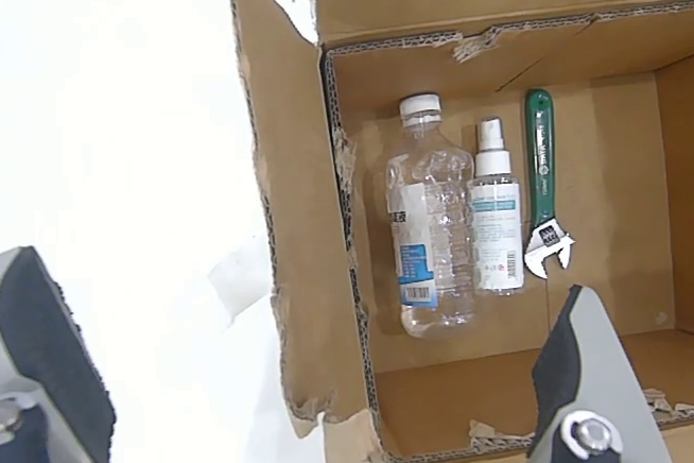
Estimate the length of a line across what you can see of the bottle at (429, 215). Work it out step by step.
Real size ~ 6.0 cm
Opposite edges: (389, 215), (468, 215)
Size in pixels = 468 - 389 = 79 px
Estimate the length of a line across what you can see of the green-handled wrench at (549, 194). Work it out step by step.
Real size ~ 13.5 cm
Opposite edges: (549, 93), (549, 255)
Size in pixels = 255 - 93 = 162 px
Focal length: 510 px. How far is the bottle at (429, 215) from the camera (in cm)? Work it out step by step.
Distance = focal length * real size / size in pixels = 510 * 6.0 / 79 = 38.7 cm
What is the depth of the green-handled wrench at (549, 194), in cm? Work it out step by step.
Distance = focal length * real size / size in pixels = 510 * 13.5 / 162 = 42.5 cm
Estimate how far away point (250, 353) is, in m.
0.44
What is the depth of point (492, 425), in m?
0.32
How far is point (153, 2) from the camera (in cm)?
41.3
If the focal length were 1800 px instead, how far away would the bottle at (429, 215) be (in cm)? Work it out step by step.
Distance = focal length * real size / size in pixels = 1800 * 6.0 / 79 = 136.7 cm
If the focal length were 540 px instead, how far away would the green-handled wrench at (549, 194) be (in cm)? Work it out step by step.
Distance = focal length * real size / size in pixels = 540 * 13.5 / 162 = 45.0 cm
